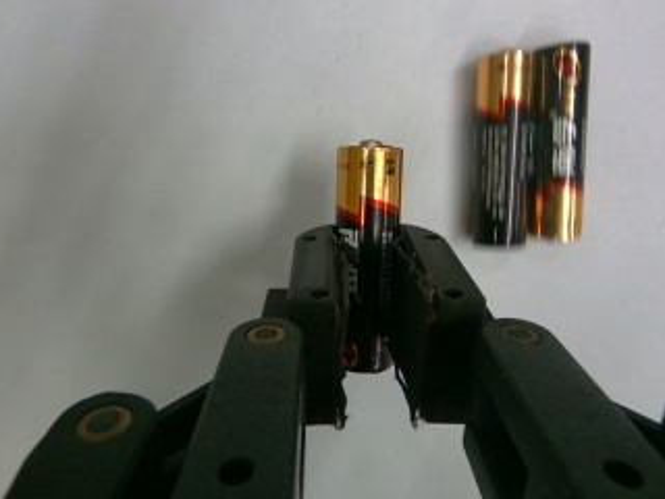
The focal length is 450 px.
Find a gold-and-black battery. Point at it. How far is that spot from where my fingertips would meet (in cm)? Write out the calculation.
Where the fingertips would meet: pixel (362, 279), depth ≈ 11.4 cm
Gold-and-black battery: pixel (562, 59), depth ≈ 11.4 cm
Forward = object depth - fingertip depth = 11.4 - 11.4 = 0.0 cm
Right of the fingertips ≈ 5.1 cm
Down from the fingertips ≈ -5.6 cm
Distance = √(forward² + right² + down²) = √(0.0² + 5.1² + (-5.6)²) = 7.6 cm
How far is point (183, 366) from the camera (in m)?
0.131
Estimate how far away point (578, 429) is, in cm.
5.1
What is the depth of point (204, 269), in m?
0.126
